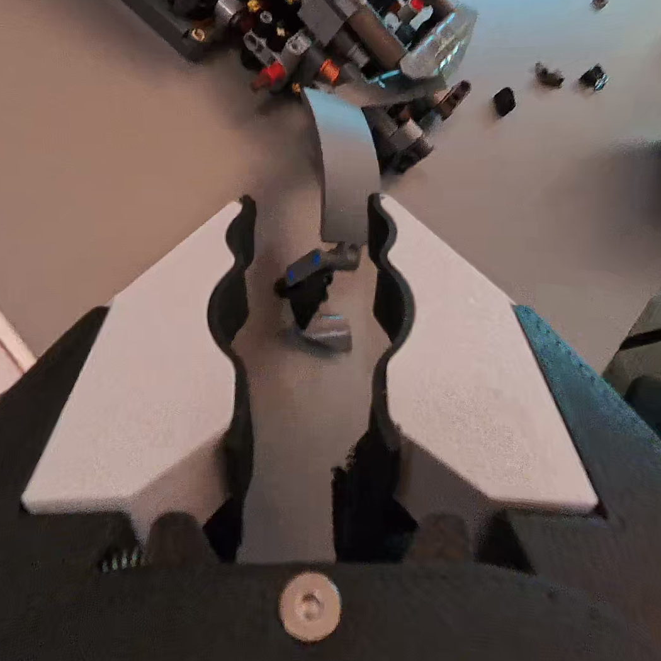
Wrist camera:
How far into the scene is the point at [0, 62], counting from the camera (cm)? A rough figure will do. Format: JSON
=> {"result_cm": 16}
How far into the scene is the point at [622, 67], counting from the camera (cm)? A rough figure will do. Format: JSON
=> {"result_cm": 36}
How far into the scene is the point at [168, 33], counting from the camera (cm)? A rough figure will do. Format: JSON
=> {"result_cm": 19}
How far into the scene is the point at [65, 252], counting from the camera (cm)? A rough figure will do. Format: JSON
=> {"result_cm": 16}
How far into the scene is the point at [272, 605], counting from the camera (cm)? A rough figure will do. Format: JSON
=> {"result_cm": 5}
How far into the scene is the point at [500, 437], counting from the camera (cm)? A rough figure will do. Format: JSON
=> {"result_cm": 7}
